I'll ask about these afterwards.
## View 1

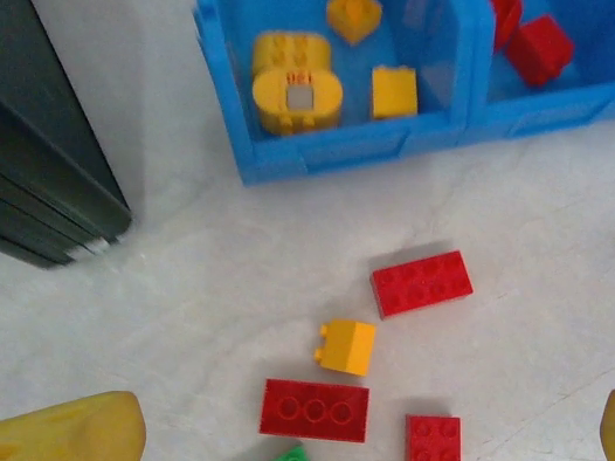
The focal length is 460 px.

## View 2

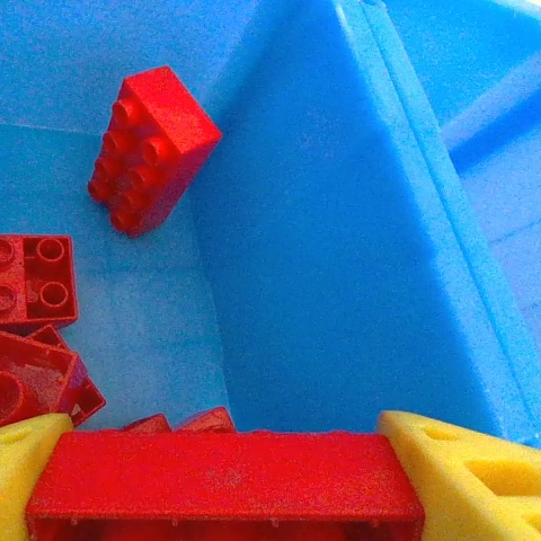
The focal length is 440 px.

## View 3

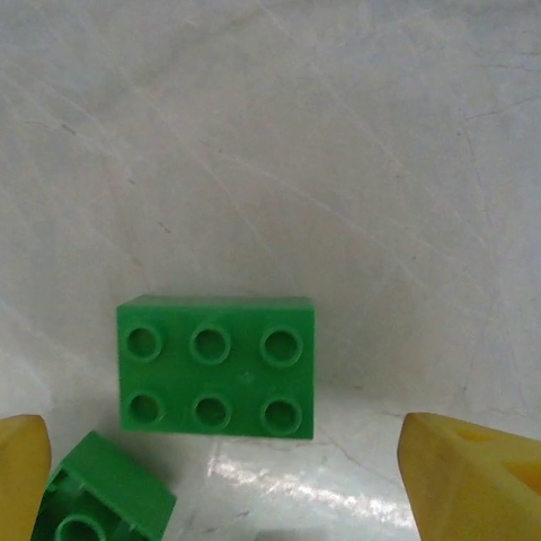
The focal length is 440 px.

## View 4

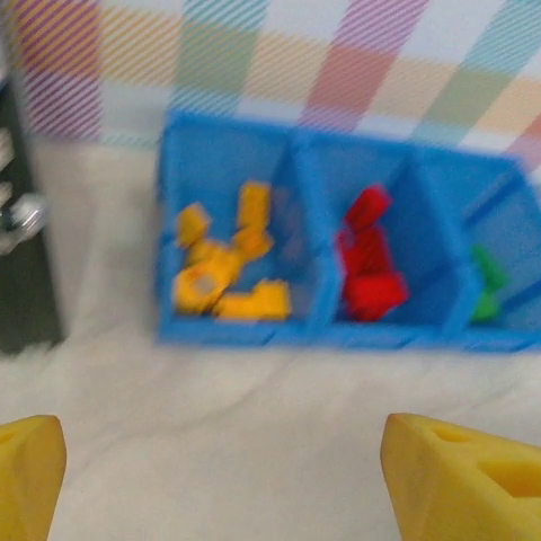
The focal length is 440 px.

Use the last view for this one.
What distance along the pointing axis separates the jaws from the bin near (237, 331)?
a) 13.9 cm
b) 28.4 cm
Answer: b)
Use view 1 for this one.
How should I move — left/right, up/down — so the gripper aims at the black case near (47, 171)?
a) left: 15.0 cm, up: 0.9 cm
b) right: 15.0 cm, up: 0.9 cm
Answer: a)
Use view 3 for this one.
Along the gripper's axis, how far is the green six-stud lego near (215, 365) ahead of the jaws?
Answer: 1.5 cm.
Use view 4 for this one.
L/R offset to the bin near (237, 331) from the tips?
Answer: Right: 1.7 cm.
